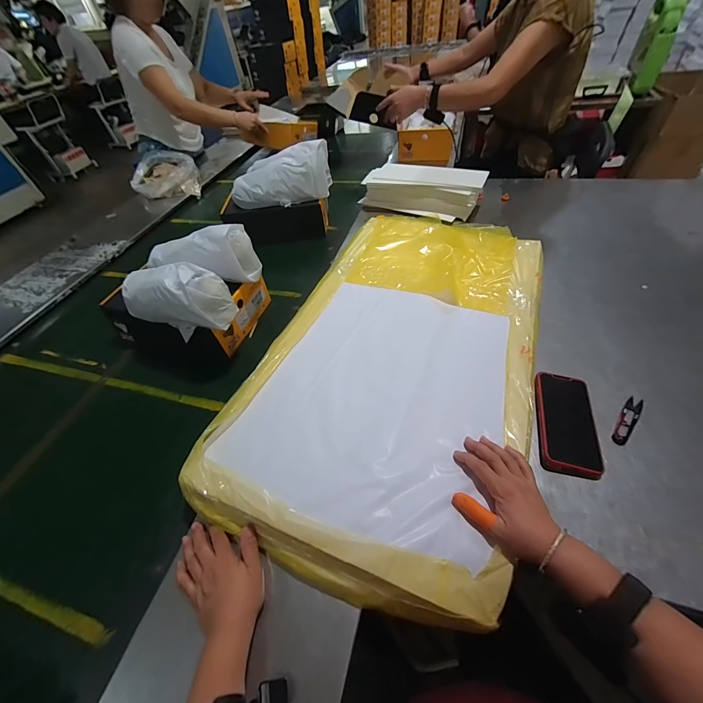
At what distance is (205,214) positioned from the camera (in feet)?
4.83

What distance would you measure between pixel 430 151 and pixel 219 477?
1.38 meters

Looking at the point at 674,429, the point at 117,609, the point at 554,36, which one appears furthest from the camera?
the point at 554,36

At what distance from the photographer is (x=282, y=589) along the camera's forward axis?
0.41 meters

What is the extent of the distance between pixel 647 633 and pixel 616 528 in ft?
0.56

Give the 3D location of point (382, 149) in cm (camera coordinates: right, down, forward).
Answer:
(16.4, -106.7, 166.1)

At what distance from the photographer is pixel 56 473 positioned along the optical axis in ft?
1.75

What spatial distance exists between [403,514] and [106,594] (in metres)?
0.43

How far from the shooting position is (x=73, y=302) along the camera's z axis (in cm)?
94.9

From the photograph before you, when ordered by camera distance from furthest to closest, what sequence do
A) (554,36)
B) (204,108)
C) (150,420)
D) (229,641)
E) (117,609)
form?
(204,108), (554,36), (150,420), (117,609), (229,641)

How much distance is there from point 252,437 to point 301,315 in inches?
11.23

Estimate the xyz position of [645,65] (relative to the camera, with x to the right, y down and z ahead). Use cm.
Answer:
(141.9, -138.0, 151.6)

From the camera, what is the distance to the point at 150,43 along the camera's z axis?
131.8cm

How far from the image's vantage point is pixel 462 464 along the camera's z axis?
17.13 inches

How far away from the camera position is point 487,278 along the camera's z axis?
709mm

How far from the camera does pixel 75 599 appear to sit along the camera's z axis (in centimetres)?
42.9

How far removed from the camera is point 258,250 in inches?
41.10

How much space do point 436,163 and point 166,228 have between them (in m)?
1.10

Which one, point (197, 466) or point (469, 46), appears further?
point (469, 46)

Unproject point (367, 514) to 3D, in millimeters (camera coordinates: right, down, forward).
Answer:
(21, 210, 404)

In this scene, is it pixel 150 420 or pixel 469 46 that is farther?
pixel 469 46

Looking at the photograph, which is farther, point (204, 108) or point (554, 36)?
point (204, 108)

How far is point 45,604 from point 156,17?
2.10m
